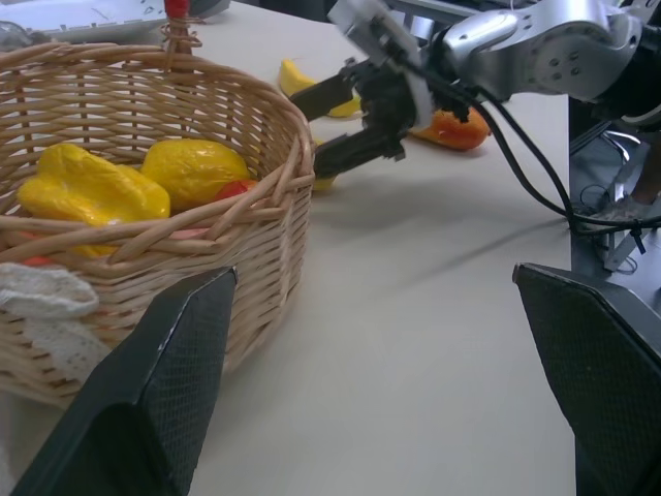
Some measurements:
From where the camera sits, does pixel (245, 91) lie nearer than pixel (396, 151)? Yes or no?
Yes
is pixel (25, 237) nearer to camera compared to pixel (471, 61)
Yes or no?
Yes
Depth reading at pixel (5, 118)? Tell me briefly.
9.0 inches, roughly.
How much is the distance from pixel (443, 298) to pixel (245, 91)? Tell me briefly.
I'd say 7.3 inches.
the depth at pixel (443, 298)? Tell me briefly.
10.5 inches from the camera.
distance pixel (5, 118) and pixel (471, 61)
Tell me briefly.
It comes to 11.8 inches.
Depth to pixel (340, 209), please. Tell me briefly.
Pixel (340, 209) sits about 12.3 inches away.
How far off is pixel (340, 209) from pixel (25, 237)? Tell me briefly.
My estimate is 8.5 inches.
